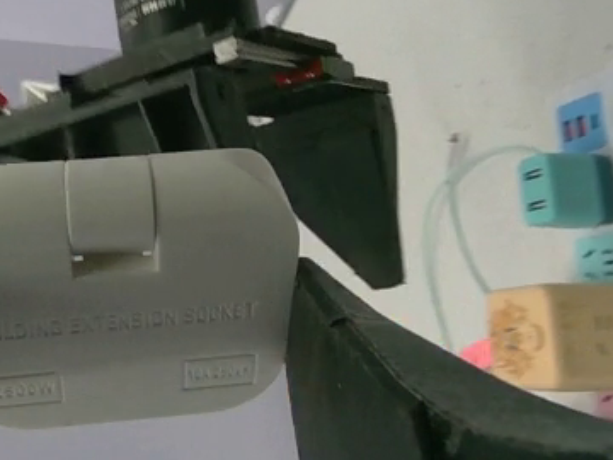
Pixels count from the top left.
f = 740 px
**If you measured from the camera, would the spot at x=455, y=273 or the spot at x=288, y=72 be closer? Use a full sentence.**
When the spot at x=455, y=273 and the spot at x=288, y=72 are compared by distance to the camera, the closer is the spot at x=288, y=72.

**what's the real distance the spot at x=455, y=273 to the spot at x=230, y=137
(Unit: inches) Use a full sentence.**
Taking depth into account, the spot at x=455, y=273 and the spot at x=230, y=137 are 18.0 inches apart.

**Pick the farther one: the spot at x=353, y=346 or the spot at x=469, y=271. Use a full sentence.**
Comparing how far the spot at x=353, y=346 and the spot at x=469, y=271 are from the camera, the farther is the spot at x=469, y=271.

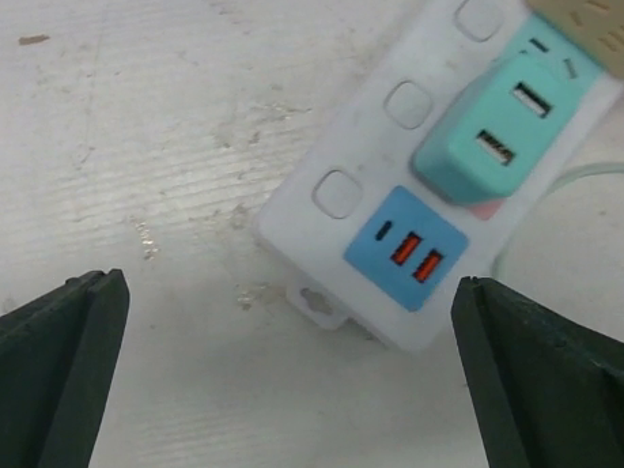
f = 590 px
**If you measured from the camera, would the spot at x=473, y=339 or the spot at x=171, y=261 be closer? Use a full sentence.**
When the spot at x=473, y=339 and the spot at x=171, y=261 are compared by distance to the camera, the closer is the spot at x=473, y=339.

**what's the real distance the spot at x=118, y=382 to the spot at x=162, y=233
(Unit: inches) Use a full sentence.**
Taking depth into account, the spot at x=118, y=382 and the spot at x=162, y=233 are 2.5 inches apart.

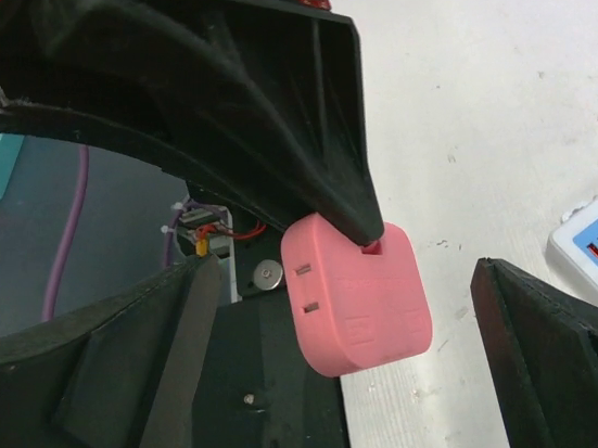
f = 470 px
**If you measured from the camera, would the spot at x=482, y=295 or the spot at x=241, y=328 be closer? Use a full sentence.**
When the spot at x=482, y=295 and the spot at x=241, y=328 are compared by distance to the camera, the closer is the spot at x=482, y=295.

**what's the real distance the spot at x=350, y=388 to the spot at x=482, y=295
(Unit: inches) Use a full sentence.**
Taking depth into account, the spot at x=350, y=388 and the spot at x=482, y=295 are 10.5 inches apart.

